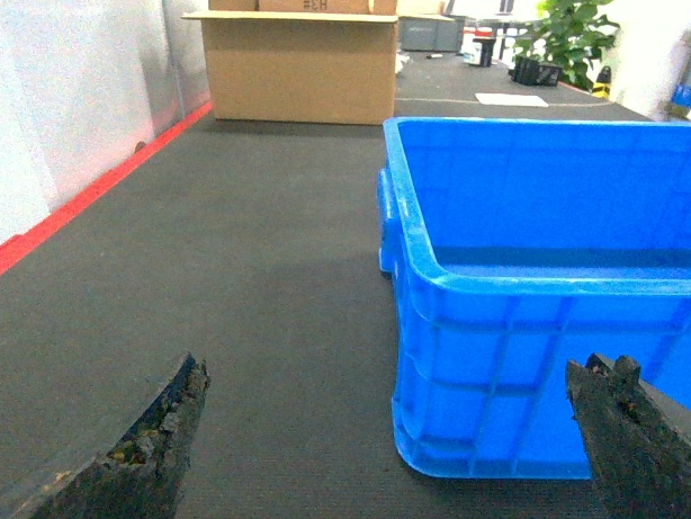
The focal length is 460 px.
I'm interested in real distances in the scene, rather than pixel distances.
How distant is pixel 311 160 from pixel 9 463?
27.45 inches

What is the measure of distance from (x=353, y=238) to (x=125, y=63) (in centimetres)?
64.7

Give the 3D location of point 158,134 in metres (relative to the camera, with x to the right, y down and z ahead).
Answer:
(-0.424, -0.284, 1.045)

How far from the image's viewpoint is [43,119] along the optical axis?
699 millimetres

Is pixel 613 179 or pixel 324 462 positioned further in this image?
pixel 613 179

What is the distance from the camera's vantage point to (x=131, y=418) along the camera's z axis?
79mm

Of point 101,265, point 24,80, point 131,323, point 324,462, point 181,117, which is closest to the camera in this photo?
point 324,462

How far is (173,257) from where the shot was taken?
0.578m

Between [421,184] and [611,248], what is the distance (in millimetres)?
262

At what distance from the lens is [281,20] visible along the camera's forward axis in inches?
40.10

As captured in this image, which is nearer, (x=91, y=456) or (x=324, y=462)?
(x=91, y=456)

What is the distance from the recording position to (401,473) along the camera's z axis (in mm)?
315

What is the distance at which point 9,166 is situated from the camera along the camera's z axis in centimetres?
63.8

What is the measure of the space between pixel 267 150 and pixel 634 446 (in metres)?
0.942

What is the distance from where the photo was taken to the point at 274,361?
16.09 inches

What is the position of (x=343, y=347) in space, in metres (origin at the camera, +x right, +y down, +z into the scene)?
(-0.002, 0.082, 0.425)

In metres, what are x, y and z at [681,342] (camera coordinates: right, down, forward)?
(0.180, 0.045, 0.238)

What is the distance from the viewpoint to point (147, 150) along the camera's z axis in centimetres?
95.7

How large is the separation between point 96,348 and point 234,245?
0.220 meters

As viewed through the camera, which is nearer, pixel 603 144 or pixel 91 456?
pixel 91 456

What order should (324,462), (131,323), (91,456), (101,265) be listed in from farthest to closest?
(101,265) → (131,323) → (324,462) → (91,456)

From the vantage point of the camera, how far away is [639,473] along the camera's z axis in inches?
3.14

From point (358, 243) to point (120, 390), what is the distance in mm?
331
